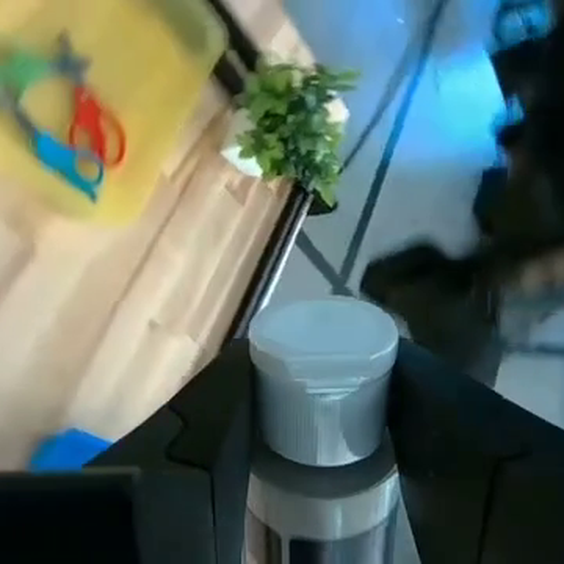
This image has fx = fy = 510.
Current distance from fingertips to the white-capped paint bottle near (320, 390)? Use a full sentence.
The gap from the gripper tips to the white-capped paint bottle near (320, 390) is around 2.1 cm.

